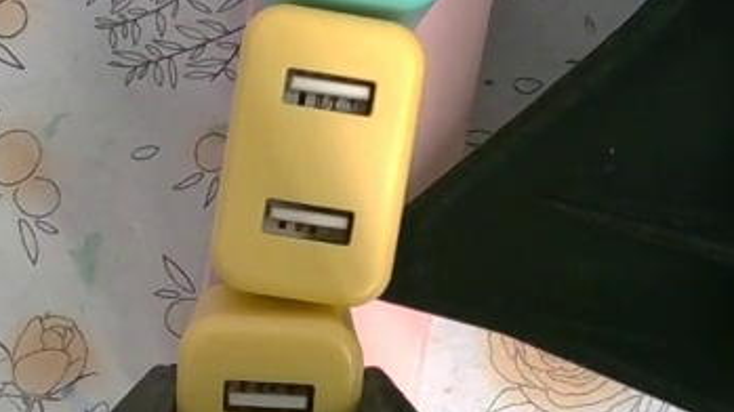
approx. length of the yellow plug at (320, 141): 0.04m
